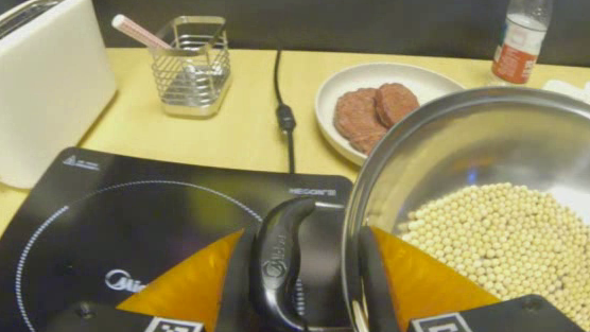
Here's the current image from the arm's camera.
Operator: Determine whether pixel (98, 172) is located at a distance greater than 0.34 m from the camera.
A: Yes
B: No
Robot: B
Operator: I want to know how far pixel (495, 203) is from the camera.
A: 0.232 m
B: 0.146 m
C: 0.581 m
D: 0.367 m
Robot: A
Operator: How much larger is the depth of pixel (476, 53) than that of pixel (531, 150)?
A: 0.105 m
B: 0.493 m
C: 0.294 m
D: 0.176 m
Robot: C
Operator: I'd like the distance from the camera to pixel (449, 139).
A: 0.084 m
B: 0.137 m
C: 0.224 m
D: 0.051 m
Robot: C
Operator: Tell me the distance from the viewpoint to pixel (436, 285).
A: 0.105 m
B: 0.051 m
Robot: A
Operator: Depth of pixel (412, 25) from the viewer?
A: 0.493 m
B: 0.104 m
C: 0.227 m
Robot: A
